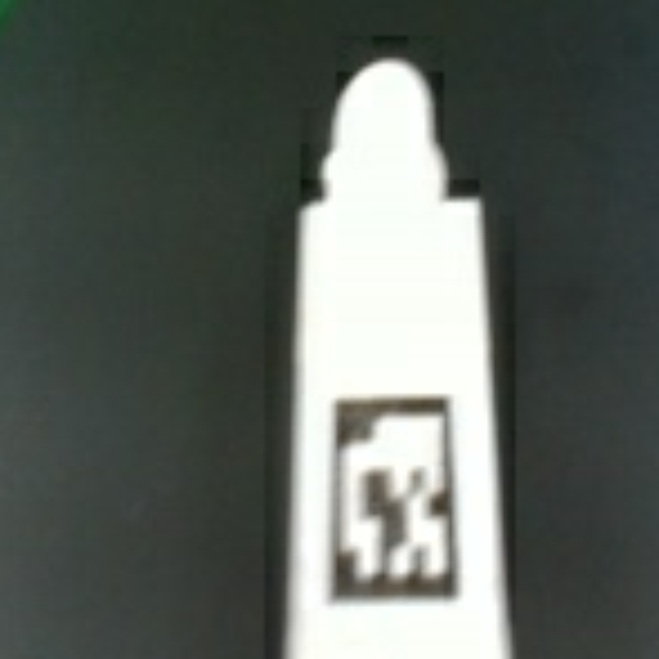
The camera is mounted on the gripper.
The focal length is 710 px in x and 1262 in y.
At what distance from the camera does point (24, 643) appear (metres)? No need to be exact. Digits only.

0.13

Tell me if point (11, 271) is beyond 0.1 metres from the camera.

yes

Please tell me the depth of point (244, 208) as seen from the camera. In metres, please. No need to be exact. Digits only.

0.17

